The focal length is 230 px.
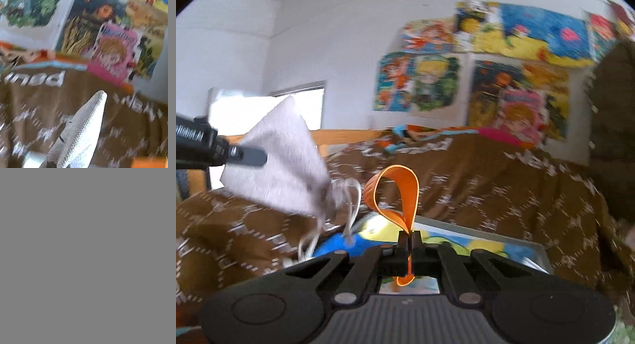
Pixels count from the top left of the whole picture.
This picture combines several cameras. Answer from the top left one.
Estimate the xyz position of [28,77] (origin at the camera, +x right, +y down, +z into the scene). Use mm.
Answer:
(-173, -23, 708)

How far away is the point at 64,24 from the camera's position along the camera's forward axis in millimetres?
1116

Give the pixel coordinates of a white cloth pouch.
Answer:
[80, 134]

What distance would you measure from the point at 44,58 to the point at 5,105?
0.47m

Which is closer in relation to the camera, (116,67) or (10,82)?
(10,82)

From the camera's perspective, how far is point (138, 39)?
1.18 meters

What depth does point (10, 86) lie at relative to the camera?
2.072 ft

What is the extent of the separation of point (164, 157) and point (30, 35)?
0.82 m

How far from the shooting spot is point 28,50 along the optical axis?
1.03 m

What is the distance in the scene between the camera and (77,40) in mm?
1135

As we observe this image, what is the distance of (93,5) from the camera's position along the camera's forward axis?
3.688 ft

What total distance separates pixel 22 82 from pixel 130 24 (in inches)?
28.20

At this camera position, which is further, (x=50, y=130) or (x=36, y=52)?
(x=36, y=52)

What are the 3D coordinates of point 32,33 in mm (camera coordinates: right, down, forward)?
(-246, -254, 1097)

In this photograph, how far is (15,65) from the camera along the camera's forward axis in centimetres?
89.4

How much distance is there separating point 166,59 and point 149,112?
55.2 cm

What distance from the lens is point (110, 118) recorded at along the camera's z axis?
662 mm

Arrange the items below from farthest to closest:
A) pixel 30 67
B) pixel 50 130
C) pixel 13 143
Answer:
pixel 30 67, pixel 50 130, pixel 13 143
